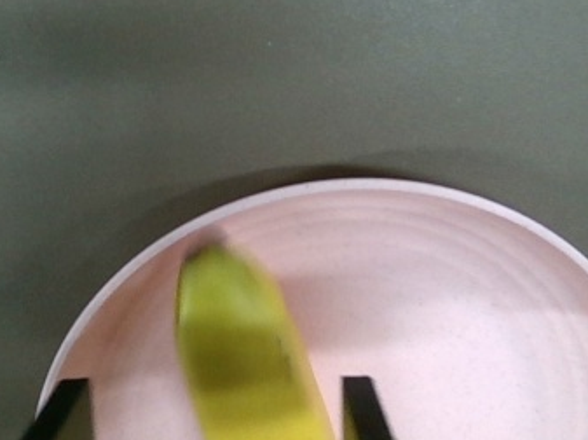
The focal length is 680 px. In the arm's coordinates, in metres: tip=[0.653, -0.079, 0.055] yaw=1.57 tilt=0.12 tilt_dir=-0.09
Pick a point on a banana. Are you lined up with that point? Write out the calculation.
Banana: pixel (260, 412)
Going straight down, the gripper lands at: (220, 365)
Error right in the picture ≈ 0.011 m
Error up in the picture ≈ -0.013 m
Picture right, in the arm's axes = (cos(yaw), sin(yaw)) = (cos(1.57), sin(1.57)) = (0.001, 1.000)
Picture up, in the arm's axes = (-sin(yaw), cos(yaw)) = (-1.000, 0.001)
Move = error right × picture right + error up × picture up = 0.011 × (0.001, 1.000) + (-0.013) × (-1.000, 0.001) = (0.013, 0.011) m
New position = tip + move = (0.653, -0.079) + (0.013, 0.011) = (0.666, -0.068) m
Distance to move = √(0.013² + 0.011²) = 0.017 m
Lined up (within 0.02 m)? 0.017 < 0.02, so yes
